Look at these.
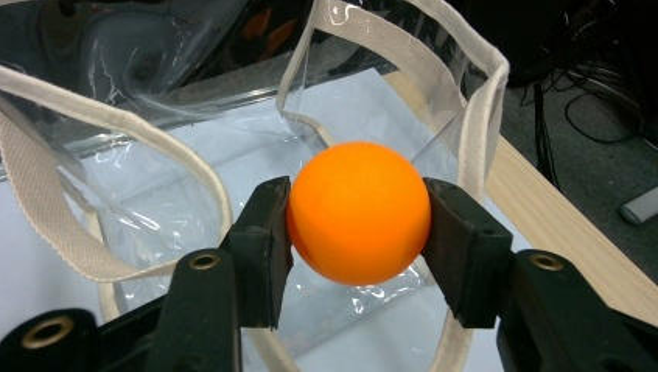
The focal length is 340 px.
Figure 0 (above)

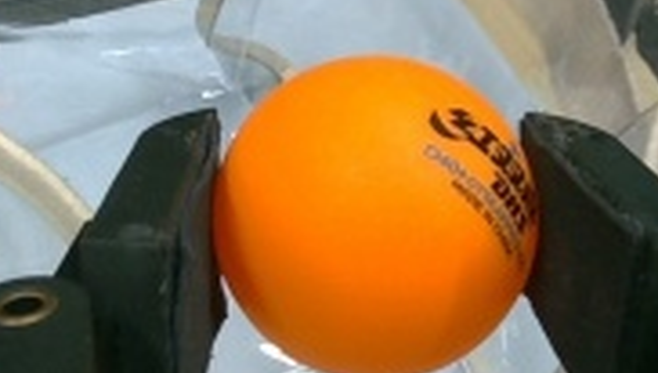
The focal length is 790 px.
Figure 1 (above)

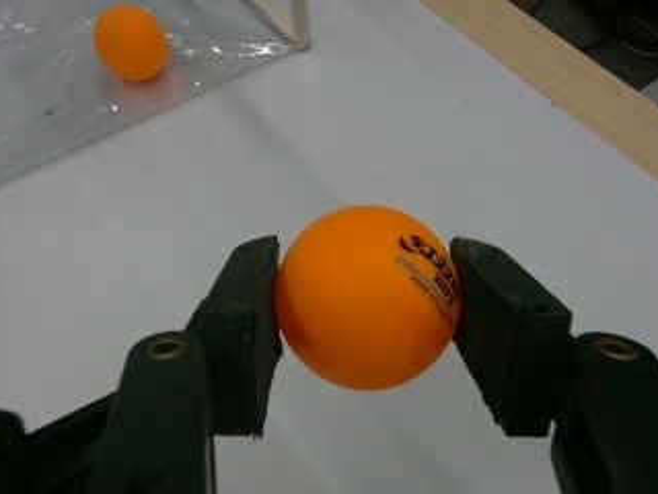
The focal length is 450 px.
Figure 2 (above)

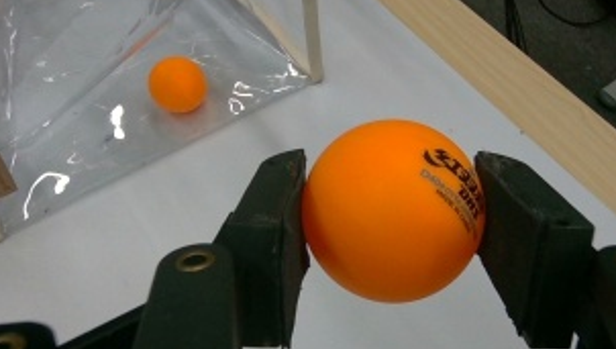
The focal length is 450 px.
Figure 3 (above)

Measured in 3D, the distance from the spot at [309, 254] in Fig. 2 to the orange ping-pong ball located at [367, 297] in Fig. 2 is 1.4 cm.
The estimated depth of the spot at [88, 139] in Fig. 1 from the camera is 35.6 cm.
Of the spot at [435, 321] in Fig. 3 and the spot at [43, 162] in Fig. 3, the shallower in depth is the spot at [435, 321] in Fig. 3.
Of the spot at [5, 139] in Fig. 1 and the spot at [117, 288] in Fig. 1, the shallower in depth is the spot at [117, 288] in Fig. 1.
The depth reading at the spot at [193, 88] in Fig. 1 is 37.8 cm.
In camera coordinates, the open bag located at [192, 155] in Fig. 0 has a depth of 13.4 cm.
